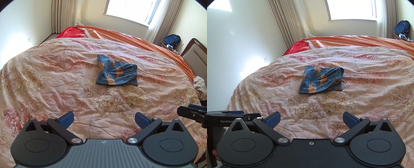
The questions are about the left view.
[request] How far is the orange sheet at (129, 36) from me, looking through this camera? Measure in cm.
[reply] 123.2 cm
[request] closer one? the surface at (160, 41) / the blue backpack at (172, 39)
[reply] the blue backpack at (172, 39)
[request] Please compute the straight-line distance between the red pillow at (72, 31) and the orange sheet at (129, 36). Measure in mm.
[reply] 807 mm
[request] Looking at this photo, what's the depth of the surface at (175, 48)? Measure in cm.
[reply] 170.0 cm
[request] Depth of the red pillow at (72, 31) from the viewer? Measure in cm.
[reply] 102.9 cm
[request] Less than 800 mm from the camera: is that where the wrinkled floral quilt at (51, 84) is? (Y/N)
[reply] Y
